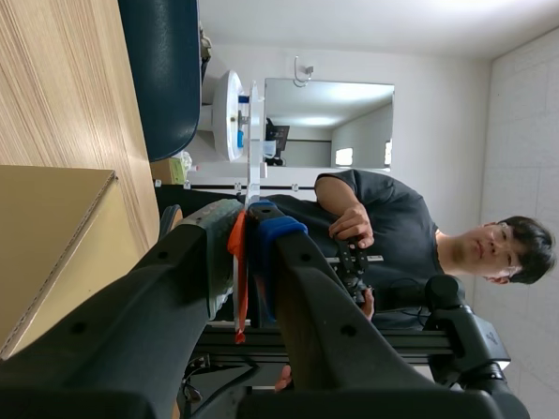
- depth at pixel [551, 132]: 2.0 m
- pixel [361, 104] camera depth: 2.7 m
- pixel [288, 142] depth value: 3.0 m
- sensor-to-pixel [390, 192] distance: 1.1 m
